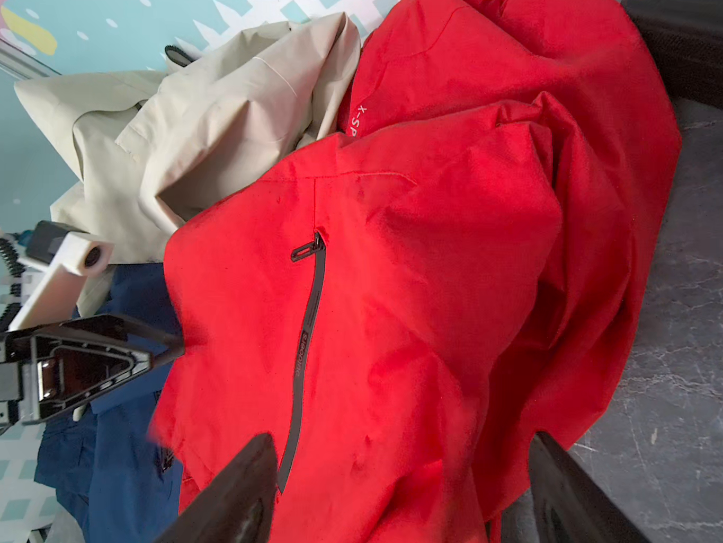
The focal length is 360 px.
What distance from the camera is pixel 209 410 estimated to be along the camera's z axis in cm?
33.5

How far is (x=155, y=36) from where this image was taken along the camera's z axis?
23.15 inches

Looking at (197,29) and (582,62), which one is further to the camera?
(197,29)

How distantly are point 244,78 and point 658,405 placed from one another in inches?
15.63

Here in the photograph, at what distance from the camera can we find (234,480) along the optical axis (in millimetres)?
82

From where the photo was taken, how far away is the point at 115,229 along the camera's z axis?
1.635 feet

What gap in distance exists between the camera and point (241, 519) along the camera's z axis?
82 mm

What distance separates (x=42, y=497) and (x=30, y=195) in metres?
0.52

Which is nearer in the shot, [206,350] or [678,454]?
[678,454]

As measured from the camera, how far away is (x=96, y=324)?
327 mm

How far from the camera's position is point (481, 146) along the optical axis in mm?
157

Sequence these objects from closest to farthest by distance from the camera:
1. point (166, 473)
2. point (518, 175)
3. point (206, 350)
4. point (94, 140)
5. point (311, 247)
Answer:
1. point (518, 175)
2. point (311, 247)
3. point (206, 350)
4. point (166, 473)
5. point (94, 140)

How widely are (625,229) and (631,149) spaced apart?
50 mm

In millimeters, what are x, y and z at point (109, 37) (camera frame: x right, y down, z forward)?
(-404, -355, 618)

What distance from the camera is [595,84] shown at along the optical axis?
177mm

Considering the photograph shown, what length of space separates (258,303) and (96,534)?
0.37 metres

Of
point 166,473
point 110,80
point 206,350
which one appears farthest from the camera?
point 110,80

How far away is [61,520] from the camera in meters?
0.66

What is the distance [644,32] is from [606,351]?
18.0 centimetres

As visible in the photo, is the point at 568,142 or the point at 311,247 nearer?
the point at 568,142

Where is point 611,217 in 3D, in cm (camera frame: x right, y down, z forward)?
(12.2, -2.5, 16.0)

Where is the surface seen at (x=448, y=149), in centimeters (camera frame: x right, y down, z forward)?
(4.2, -5.5, 16.5)

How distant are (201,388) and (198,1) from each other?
480mm
